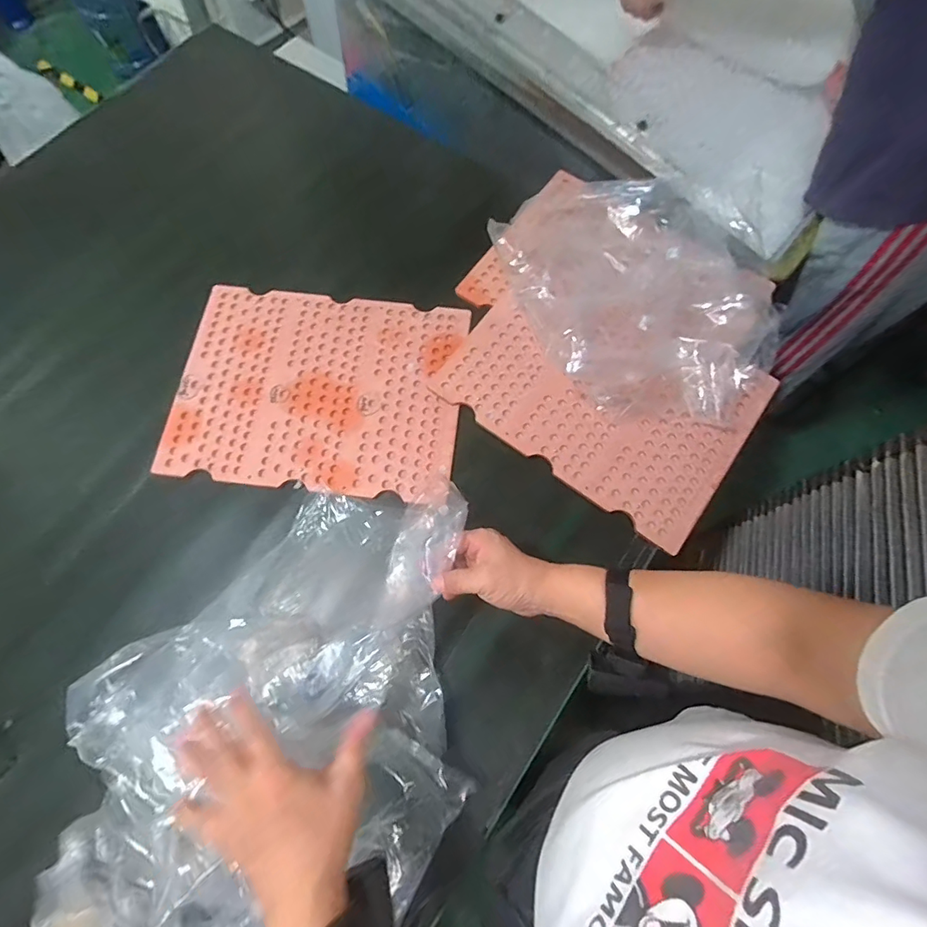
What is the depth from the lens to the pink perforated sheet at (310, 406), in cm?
67.2
